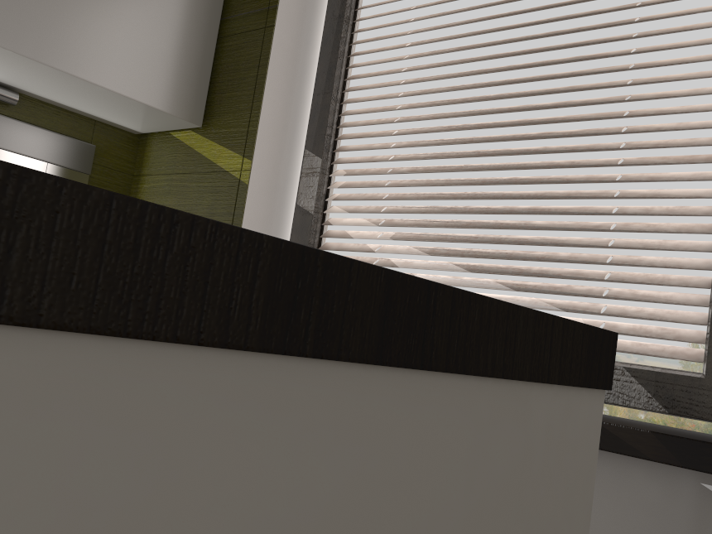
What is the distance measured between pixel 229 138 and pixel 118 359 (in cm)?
185

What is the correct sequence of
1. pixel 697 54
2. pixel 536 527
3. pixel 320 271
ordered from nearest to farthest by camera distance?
pixel 320 271
pixel 536 527
pixel 697 54

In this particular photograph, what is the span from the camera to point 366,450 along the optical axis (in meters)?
0.41

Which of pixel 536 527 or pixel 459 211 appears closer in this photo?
pixel 536 527

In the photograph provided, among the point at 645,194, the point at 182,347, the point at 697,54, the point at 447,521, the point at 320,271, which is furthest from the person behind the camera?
the point at 697,54

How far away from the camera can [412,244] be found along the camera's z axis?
35.0 ft

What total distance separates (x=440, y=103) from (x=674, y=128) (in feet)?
1.94

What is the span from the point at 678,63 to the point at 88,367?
151 centimetres

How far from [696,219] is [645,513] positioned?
11.5 metres

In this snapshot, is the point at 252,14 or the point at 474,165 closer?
the point at 474,165

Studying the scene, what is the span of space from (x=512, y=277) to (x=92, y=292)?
35.9ft

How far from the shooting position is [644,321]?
11316mm

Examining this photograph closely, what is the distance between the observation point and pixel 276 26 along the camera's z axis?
2.04m

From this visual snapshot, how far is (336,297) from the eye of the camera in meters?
0.37

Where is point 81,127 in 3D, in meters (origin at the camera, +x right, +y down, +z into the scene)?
(-0.83, -0.42, 2.20)

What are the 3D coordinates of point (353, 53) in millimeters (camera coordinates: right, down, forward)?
(-9, -619, 2123)

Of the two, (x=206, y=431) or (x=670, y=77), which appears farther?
(x=670, y=77)

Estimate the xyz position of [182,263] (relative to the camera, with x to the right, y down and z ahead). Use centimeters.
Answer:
(-7, 0, 30)

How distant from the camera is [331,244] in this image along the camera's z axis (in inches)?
80.4

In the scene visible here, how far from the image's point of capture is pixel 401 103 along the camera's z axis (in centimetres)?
1077

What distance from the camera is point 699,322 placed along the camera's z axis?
1395mm

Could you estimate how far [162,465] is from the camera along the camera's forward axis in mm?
301

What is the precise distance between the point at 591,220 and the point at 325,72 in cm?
986
